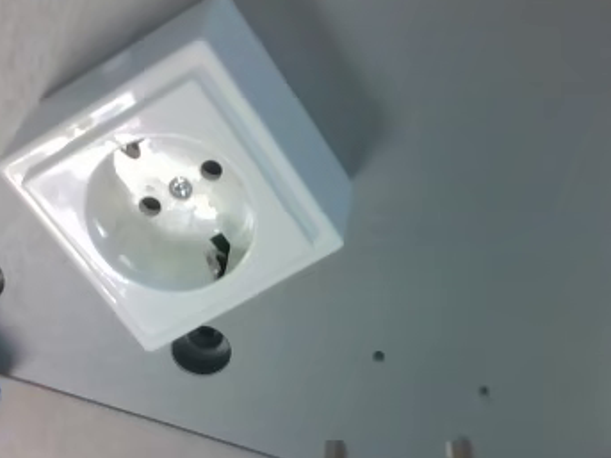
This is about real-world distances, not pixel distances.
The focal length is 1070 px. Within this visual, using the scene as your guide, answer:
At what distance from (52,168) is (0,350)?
9.9 centimetres

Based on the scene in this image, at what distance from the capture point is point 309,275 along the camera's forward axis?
0.32 meters

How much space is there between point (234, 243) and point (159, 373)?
0.253 ft

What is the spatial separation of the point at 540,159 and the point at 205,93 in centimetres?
10.3

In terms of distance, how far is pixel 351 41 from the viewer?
0.29 m

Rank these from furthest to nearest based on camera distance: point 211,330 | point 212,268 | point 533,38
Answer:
point 211,330, point 533,38, point 212,268

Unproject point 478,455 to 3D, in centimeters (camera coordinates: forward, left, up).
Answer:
(34.7, -5.5, -7.3)

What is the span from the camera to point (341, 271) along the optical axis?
1.058 ft

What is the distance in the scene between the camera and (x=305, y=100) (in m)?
0.30

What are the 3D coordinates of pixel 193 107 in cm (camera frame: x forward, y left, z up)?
(25.4, 2.5, 2.7)

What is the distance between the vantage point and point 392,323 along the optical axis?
329 millimetres

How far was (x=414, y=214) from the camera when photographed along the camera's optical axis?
1.031ft

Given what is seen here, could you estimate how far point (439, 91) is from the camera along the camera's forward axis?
0.982ft

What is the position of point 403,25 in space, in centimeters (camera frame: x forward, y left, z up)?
(29.3, -2.6, 5.3)

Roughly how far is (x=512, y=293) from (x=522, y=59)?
0.07 meters

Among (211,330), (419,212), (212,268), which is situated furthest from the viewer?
(211,330)

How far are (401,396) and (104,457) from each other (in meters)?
0.10

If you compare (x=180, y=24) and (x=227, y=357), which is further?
(x=227, y=357)

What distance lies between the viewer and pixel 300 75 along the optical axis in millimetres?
299

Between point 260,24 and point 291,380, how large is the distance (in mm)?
110

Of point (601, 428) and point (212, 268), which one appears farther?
point (601, 428)

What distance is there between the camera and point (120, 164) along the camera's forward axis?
270 mm
